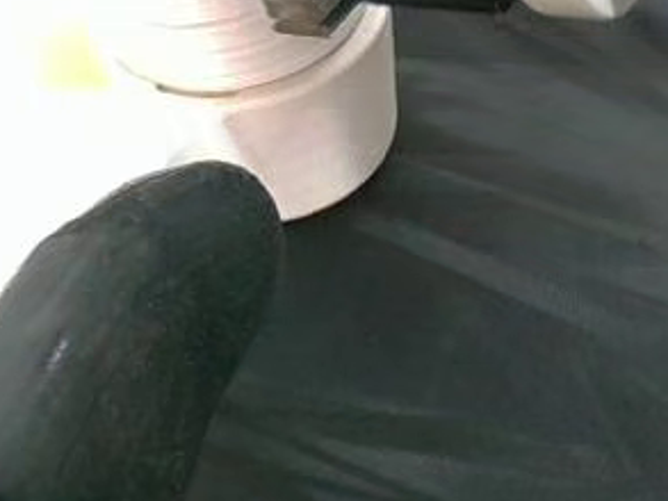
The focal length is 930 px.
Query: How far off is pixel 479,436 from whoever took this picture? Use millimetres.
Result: 155 millimetres, roughly.
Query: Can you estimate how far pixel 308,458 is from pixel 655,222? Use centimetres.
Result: Looks like 7.8 centimetres.
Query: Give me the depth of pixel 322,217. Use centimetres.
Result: The camera is 18.7 centimetres from pixel 322,217.
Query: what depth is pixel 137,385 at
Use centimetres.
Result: Approximately 7.1 centimetres.
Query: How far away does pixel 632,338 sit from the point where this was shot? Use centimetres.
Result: Somewhere near 16.0 centimetres.
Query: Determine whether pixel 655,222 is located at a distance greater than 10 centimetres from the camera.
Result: yes
